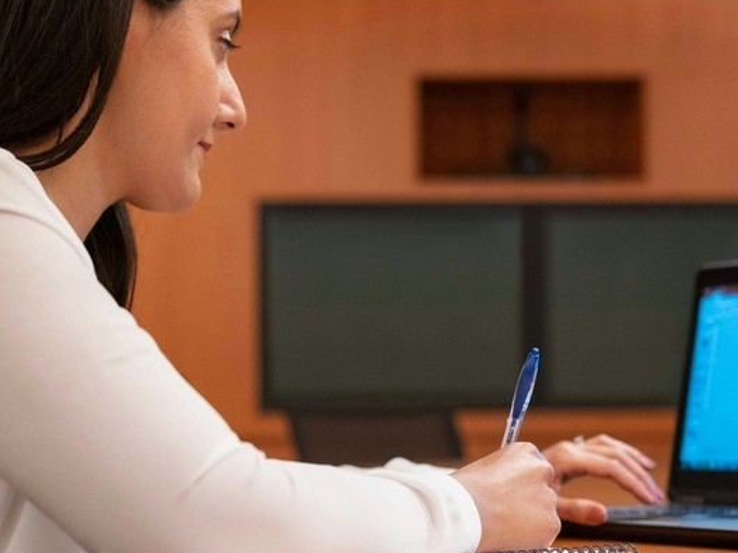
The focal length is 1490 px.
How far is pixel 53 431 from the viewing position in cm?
80

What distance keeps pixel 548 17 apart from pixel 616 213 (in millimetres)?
754

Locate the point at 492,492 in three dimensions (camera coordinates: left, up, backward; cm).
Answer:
(-9, -15, -102)

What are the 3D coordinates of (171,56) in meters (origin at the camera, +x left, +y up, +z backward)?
(0.15, 0.16, -1.12)

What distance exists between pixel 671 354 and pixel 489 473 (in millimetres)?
4416

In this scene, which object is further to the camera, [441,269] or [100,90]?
[441,269]

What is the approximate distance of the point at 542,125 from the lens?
573 centimetres

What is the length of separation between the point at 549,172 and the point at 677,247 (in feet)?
1.88

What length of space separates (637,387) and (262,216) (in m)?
1.48

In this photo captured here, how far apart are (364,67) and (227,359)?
1.15m

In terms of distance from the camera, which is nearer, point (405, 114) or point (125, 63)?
point (125, 63)

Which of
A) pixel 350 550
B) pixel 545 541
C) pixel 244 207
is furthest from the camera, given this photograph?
pixel 244 207

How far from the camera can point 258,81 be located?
5.31m

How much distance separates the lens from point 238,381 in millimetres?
5264

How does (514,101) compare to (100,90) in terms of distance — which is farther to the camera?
(514,101)

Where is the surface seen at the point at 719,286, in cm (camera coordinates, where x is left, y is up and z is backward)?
(-40, -1, -170)

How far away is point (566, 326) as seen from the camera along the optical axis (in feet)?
17.5

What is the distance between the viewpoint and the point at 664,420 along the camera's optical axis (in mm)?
5206

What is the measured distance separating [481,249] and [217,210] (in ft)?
3.10

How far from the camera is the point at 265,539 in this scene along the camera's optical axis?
82 centimetres

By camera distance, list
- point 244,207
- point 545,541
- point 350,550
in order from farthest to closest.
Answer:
1. point 244,207
2. point 545,541
3. point 350,550

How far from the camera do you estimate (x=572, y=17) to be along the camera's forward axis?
5.42m

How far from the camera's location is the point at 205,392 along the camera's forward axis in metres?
5.26
